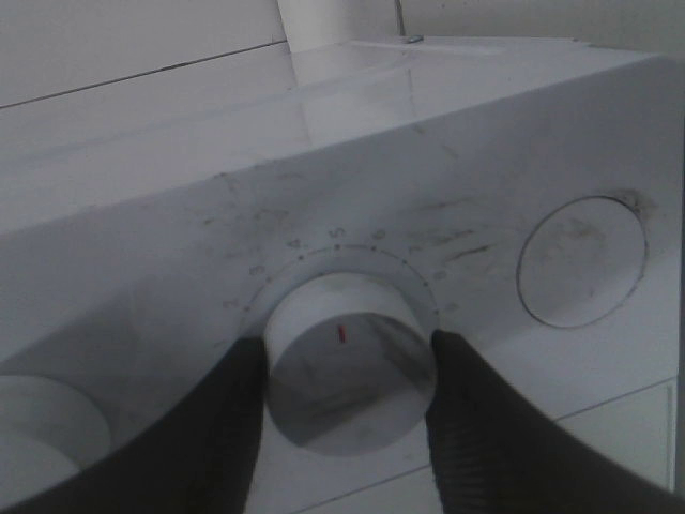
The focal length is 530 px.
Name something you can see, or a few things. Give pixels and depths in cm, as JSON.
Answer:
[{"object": "round flush button", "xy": [583, 262], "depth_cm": 13.6}]

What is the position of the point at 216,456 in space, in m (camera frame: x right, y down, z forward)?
(-0.018, 0.031, 0.076)

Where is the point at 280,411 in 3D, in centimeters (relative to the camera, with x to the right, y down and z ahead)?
(-1.2, 3.6, 10.9)

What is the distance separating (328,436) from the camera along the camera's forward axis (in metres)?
0.112

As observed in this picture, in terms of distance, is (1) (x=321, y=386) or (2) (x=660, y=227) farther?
(2) (x=660, y=227)

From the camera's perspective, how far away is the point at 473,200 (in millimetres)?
124

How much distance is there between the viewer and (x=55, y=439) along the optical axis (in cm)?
10.5

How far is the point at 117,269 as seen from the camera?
0.112 metres

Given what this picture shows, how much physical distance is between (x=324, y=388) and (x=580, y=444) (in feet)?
0.161

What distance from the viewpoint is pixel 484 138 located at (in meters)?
0.121

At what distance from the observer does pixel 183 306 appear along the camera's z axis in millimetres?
118

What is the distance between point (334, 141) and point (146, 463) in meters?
0.072

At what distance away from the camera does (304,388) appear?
0.354 feet

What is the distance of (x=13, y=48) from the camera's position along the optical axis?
0.558 metres

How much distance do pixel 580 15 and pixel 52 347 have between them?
187 mm

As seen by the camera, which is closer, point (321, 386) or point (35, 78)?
point (321, 386)

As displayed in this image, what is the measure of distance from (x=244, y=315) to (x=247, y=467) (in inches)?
1.30
